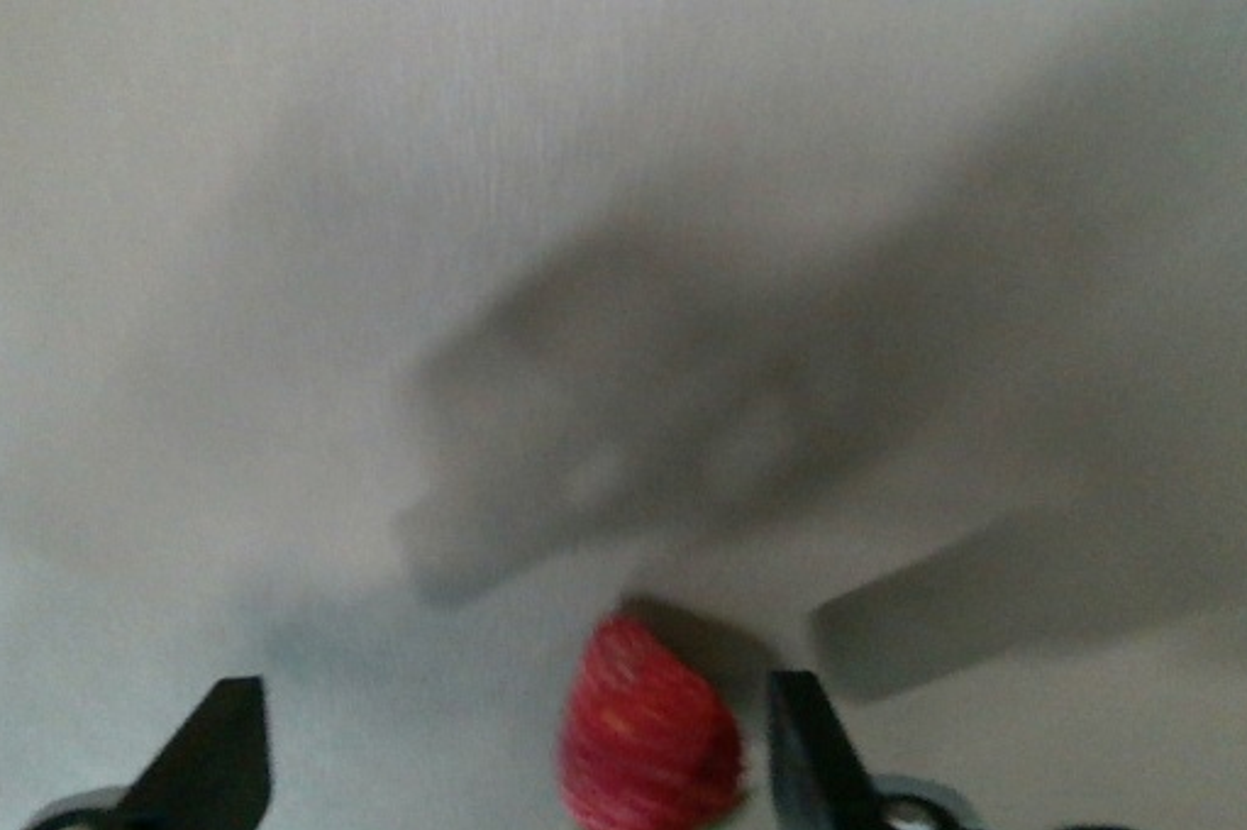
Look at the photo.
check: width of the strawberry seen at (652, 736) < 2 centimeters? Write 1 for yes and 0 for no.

0

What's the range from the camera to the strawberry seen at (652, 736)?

0.151 meters.

